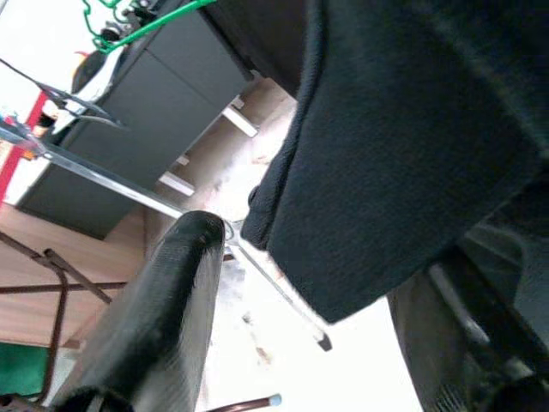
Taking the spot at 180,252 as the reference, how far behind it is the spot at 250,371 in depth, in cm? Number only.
83

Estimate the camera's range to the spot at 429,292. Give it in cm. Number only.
7

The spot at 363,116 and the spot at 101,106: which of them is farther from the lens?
spot at 101,106

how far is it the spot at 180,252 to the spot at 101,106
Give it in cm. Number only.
114

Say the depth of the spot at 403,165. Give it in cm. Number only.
6

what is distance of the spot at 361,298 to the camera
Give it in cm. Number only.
6

